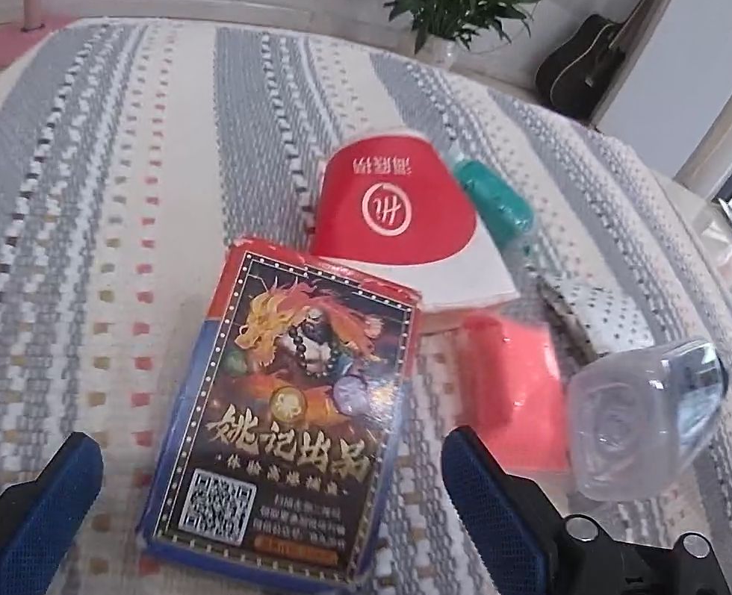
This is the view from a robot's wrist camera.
The camera depth at pixel (290,390) is 11.4 cm.
Of pixel (429,210) and pixel (529,89), the shallower in depth is pixel (429,210).
The estimated depth of pixel (476,12) from the camera is 117.1 cm.
The estimated depth of pixel (66,584) from the camera is 8.3 cm.
Out of pixel (71,51) and pixel (426,468), the one further from the camera is pixel (71,51).
